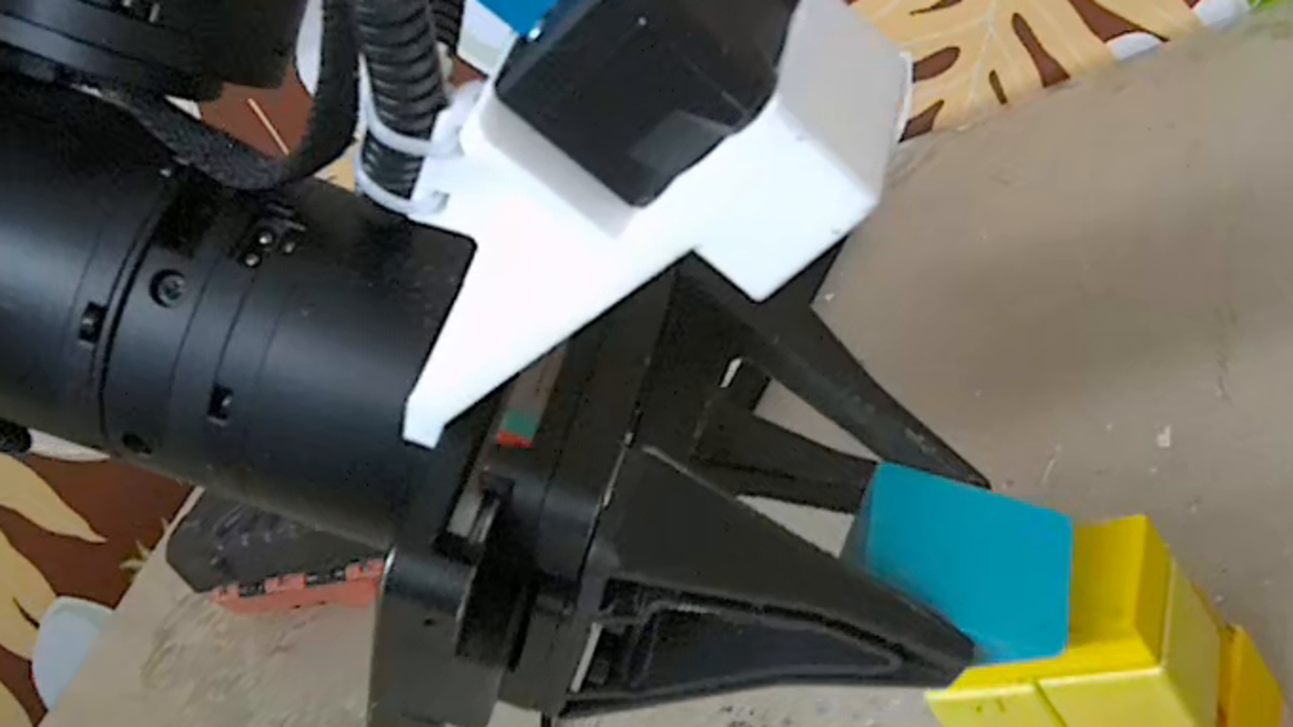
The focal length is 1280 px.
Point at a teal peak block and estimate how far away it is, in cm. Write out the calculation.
Location: (973, 553)
Edge pixels: (851, 536), (1069, 603)
Apparent span = √((1069 − 851)² + (603 − 536)²) = 228 px
Physical span ≈ 4.3 cm
Depth = focal length × physical span ÷ apparent span = 1280 × 4.3 ÷ 228 = 24.1 cm
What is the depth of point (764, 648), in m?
0.244
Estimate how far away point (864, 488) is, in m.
0.270
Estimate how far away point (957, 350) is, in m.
0.526
